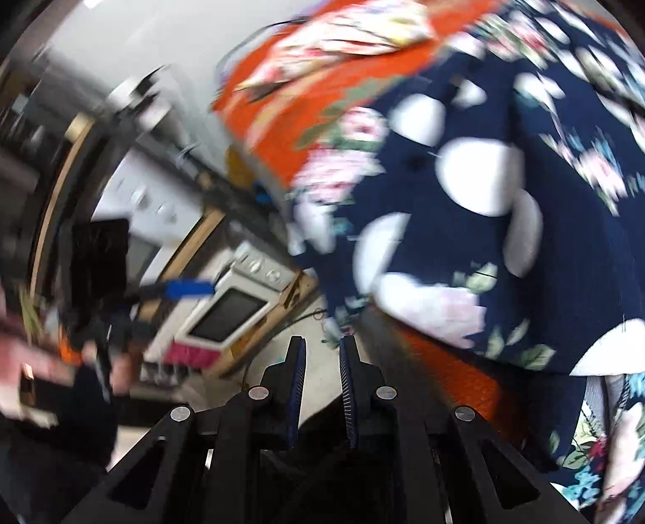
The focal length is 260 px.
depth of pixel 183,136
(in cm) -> 68.1 cm.
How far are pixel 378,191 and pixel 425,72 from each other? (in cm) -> 13.0 cm.
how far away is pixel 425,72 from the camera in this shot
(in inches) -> 6.2 in.
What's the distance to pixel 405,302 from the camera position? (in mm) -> 111 mm.
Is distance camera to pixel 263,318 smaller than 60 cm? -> No.
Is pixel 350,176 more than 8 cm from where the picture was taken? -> Yes.
